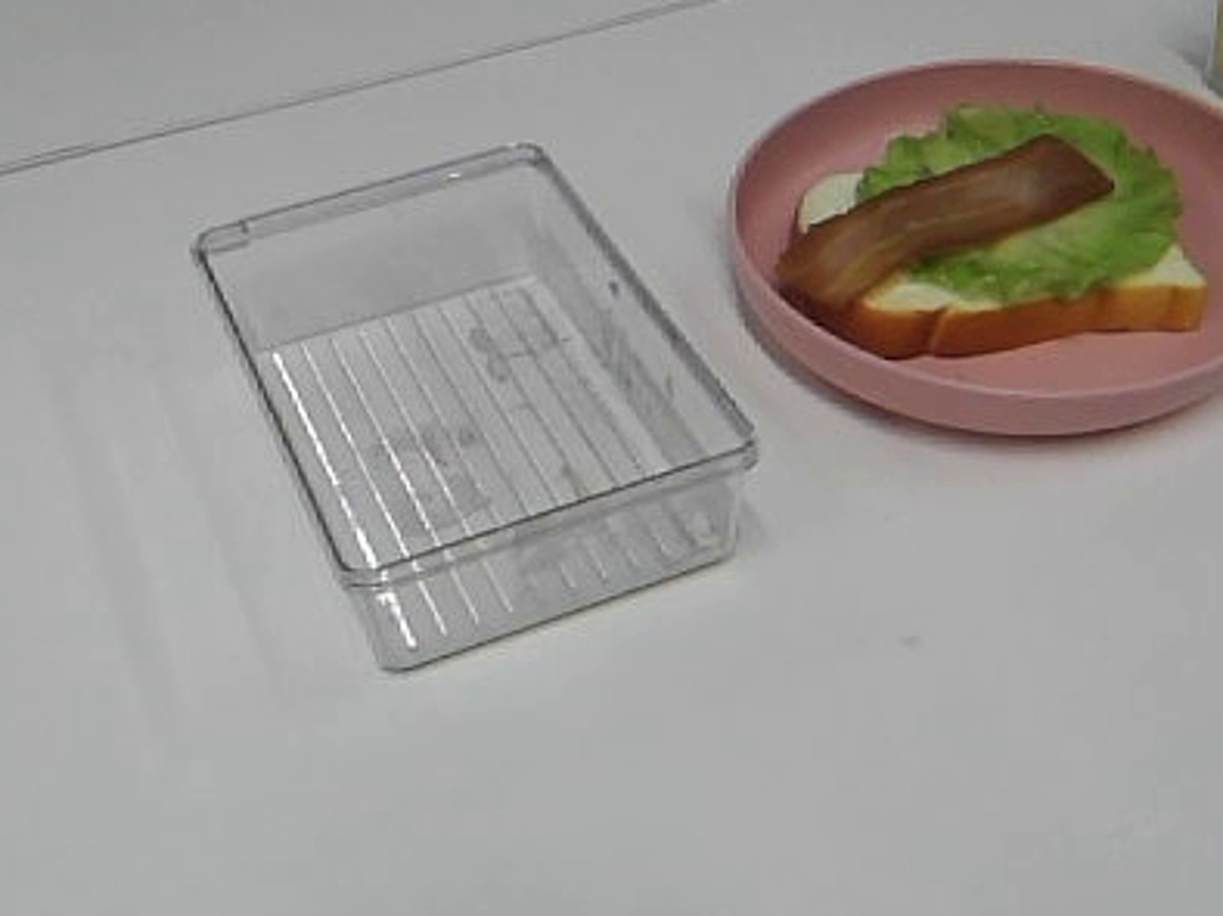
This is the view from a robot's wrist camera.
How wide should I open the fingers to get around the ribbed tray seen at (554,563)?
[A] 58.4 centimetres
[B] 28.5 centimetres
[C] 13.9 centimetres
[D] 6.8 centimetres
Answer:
C
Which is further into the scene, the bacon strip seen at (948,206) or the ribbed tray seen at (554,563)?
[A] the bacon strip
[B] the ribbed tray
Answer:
A
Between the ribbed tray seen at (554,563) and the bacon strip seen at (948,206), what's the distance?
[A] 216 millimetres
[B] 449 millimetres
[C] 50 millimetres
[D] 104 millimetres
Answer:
A
